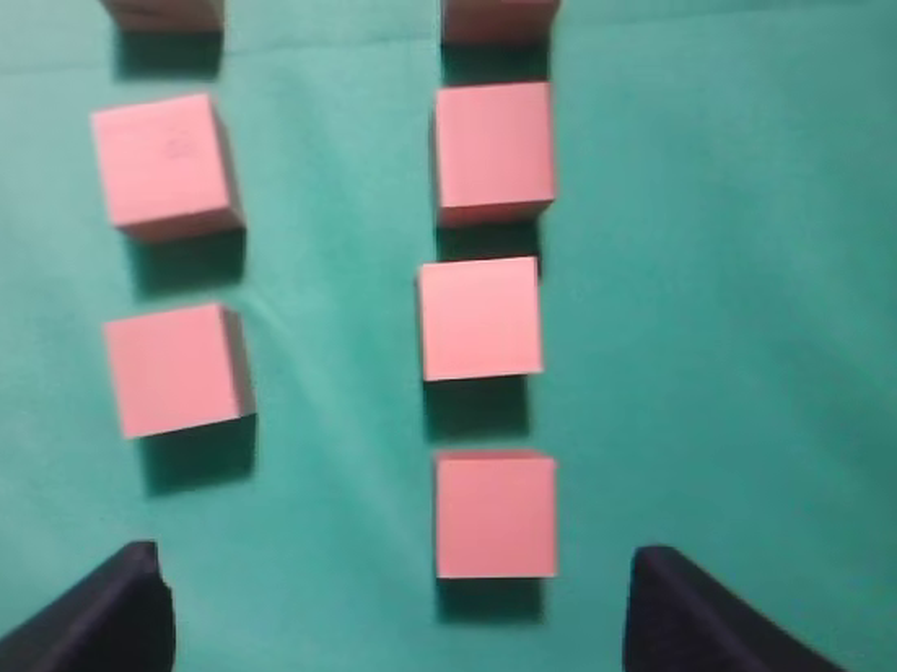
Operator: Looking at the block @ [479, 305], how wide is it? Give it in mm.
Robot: Something like 30 millimeters.
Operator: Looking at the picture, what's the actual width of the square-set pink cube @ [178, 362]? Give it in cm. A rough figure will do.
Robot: Approximately 4 centimeters.
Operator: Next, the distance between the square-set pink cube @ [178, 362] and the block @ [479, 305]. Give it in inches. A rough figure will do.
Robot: That's roughly 3 inches.
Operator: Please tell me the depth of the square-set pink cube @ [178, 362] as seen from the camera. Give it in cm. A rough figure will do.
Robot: Maybe 20 centimeters.
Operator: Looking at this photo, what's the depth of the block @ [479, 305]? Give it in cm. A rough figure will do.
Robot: That's 20 centimeters.
